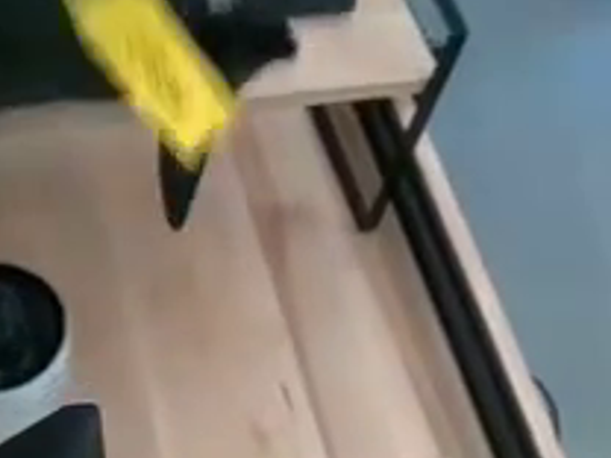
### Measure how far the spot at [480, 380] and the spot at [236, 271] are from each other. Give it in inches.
6 in.

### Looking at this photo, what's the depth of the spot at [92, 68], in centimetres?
20 cm.

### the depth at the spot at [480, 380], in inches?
22 in.

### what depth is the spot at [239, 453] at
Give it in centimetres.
51 cm.

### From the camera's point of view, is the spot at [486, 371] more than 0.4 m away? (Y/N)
Y.

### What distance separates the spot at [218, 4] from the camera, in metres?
0.26 m.

